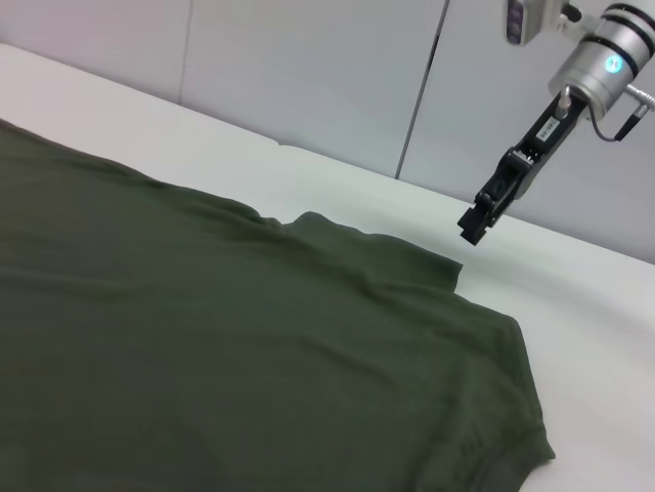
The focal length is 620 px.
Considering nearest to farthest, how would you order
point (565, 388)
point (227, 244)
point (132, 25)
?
point (565, 388), point (227, 244), point (132, 25)

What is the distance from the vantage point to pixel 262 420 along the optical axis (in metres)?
0.361

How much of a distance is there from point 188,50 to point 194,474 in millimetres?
772

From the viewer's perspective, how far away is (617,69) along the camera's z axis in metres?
0.510

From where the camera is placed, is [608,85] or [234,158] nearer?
[608,85]

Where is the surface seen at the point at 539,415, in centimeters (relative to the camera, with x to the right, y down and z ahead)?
(14.9, 11.2, 42.7)

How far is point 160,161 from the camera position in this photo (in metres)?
0.739

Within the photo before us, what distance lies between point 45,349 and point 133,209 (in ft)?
0.776

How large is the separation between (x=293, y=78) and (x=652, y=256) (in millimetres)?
539

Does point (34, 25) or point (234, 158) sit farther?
point (34, 25)

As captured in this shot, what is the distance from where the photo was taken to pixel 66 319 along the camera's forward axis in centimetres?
40.9

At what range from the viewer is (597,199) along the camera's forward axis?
805 mm

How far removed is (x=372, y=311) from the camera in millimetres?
510

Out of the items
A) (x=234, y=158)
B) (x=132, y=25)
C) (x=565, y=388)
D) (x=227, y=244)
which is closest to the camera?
(x=565, y=388)

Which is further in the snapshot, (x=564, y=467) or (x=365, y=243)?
(x=365, y=243)

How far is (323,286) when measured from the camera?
20.92 inches

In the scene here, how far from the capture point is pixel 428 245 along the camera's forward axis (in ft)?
2.247

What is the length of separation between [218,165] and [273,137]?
19.4cm

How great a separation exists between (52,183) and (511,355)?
44.6 cm

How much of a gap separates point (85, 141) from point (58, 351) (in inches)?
16.76

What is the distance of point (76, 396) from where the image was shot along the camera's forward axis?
0.345m

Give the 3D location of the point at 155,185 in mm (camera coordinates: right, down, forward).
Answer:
(-173, -68, 654)

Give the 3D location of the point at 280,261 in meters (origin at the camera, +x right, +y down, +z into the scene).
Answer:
(-0.035, 0.010, 0.556)
